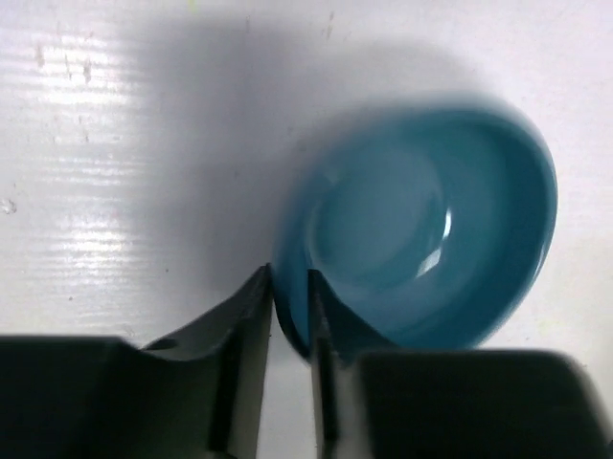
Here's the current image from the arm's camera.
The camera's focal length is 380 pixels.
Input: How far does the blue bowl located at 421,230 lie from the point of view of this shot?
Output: about 7.1 inches
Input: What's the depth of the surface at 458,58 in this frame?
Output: about 6.4 inches
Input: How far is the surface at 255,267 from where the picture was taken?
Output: about 6.6 inches
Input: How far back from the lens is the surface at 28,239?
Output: about 5.3 inches
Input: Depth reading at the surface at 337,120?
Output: about 6.1 inches
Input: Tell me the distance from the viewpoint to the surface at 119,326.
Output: about 6.2 inches
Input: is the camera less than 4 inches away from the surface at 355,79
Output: no
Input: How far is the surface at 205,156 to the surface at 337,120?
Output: about 2.2 inches
